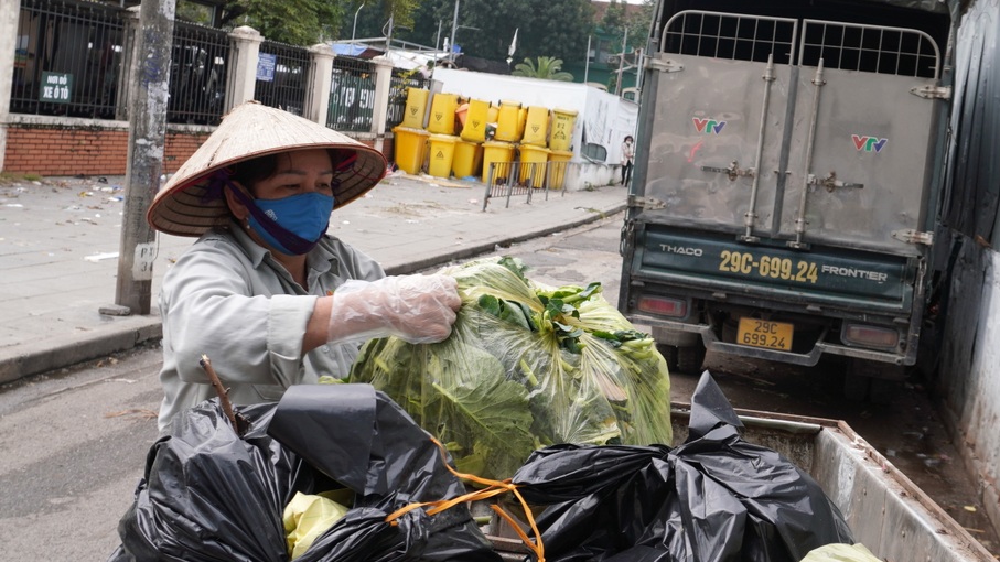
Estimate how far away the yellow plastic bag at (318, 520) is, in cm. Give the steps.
Edges: (287, 549), (350, 491)
Real span ≈ 13.0 cm
Span in the image = √((350 - 287)² + (549 - 491)²) = 86 px
Focal length ≈ 1090 px
Depth = focal length × real span / span in the image = 1090 × 13.0 / 86 = 164.8 cm
